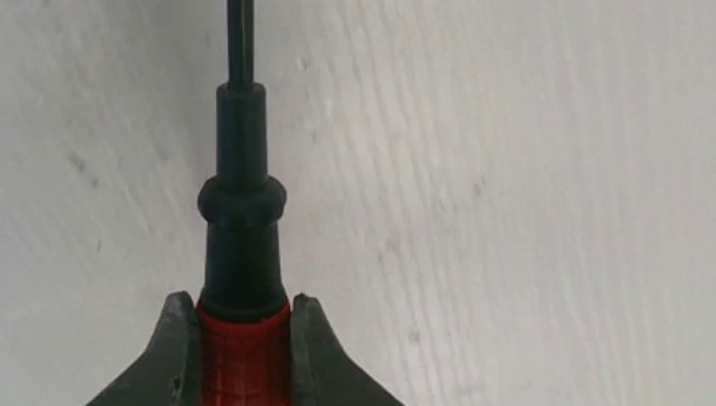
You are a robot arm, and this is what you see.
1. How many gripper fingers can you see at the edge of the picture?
Two
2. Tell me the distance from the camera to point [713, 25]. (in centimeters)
~18.6 centimeters.
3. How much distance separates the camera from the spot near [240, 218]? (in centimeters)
~12.4 centimeters.
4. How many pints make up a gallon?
There are eight pints in a gallon.
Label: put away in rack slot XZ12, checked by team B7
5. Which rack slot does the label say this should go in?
Slot XZ12
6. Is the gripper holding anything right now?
Yes, it has a red item with a black stepped end and a thin dark length coming out of it.
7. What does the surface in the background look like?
It is a pale, whitish surface with faint streaks like wood grain and a few small marks.
